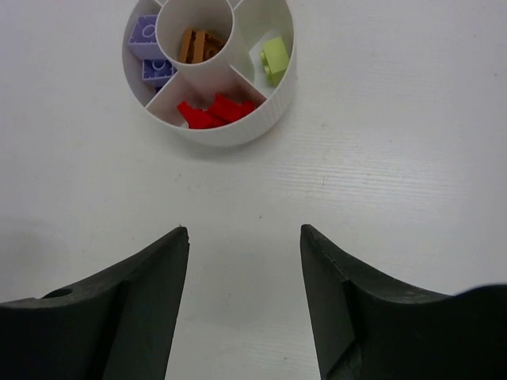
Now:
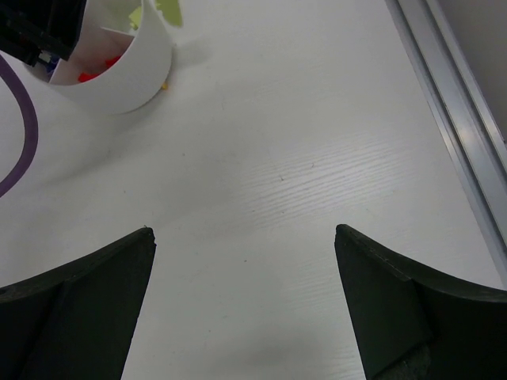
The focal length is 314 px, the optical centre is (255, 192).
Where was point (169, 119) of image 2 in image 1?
[258, 168]
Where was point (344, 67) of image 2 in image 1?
[479, 201]
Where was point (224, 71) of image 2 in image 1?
[341, 140]
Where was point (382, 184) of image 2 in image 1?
hidden
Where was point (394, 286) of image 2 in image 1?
on the gripper
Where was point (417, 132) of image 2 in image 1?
out of view
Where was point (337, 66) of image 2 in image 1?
[471, 196]
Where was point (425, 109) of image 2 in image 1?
out of view
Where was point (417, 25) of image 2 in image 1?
out of view
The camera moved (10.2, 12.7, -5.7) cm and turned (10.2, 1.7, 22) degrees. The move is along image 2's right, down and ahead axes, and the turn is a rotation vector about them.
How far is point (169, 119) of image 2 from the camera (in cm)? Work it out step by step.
Same point in image 1: (258, 168)
Lens distortion: small
Corrected for the turn = (258, 168) rotated by (-10.2, -1.7, -22) degrees = (250, 225)
Disparity in y = 225 - 119 = 106 px
Pixels from centre = 225 - 192 = 33 px
Depth = (focal length × move down - pixels from centre × move ahead) / disparity = (314 × 12.7 - 33 × (-5.7)) / 106 = (3987.8 - (-188.1)) / 106 = 4175.9 / 106 = 39.4 cm
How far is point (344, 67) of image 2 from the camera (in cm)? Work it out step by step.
Same point in image 1: (479, 201)
Lens distortion: small
Corrected for the turn = (479, 201) rotated by (-10.2, -1.7, -22) degrees = (463, 174)
Disparity in x = 463 - 344 = 119 px
Pixels from centre = 463 - 255 = 208 px
Depth = (focal length × move right - pixels from centre × move ahead) / disparity = (314 × 10.2 - 208 × (-5.7)) / 119 = (3202.8 - (-1185.6)) / 119 = 4388.4 / 119 = 36.9 cm
